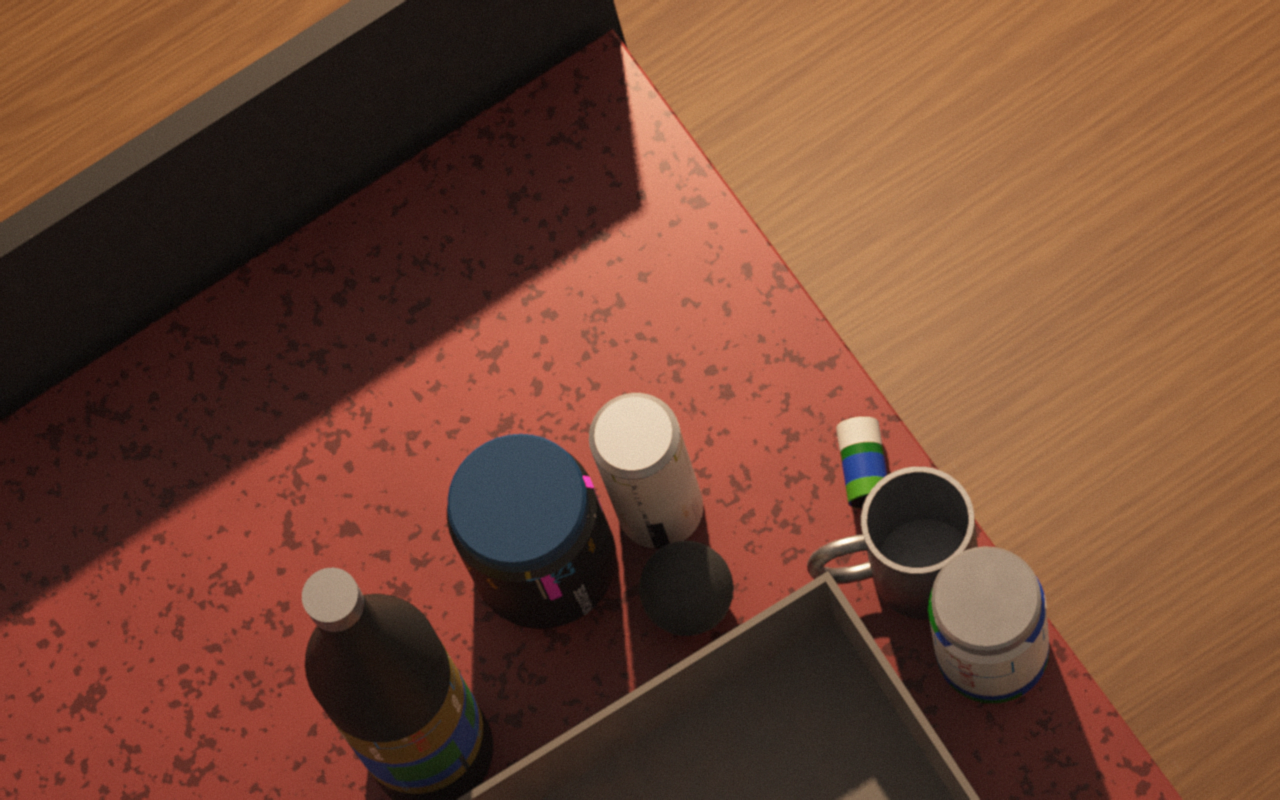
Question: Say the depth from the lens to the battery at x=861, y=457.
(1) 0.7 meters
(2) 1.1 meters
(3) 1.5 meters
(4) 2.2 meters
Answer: 4

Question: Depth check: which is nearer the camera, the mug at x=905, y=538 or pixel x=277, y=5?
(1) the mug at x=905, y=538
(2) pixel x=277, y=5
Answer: 1

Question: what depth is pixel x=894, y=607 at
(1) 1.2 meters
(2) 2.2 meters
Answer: 2

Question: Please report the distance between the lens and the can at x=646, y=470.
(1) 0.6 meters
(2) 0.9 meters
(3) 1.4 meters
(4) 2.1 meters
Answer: 4

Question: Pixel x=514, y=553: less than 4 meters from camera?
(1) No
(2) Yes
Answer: 2

